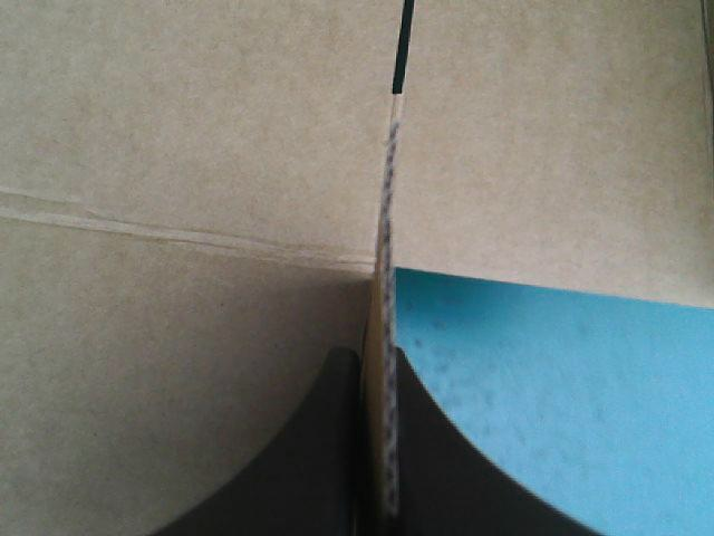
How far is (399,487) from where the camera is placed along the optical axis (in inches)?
2.76

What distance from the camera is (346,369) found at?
0.348ft

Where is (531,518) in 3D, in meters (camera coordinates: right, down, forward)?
(0.019, 0.031, 0.062)

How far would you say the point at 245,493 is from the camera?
0.224 ft

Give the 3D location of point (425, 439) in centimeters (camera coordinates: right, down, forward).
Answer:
(1.0, 2.9, 8.2)

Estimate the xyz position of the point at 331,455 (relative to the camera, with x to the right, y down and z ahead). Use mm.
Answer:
(-3, 30, 78)

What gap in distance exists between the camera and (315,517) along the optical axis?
6.2 cm

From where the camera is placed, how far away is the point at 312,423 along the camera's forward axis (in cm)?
8.7

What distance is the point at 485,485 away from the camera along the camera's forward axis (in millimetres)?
70

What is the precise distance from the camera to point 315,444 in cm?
8.1

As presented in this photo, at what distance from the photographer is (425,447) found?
80 millimetres

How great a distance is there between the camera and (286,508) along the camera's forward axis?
0.064 m
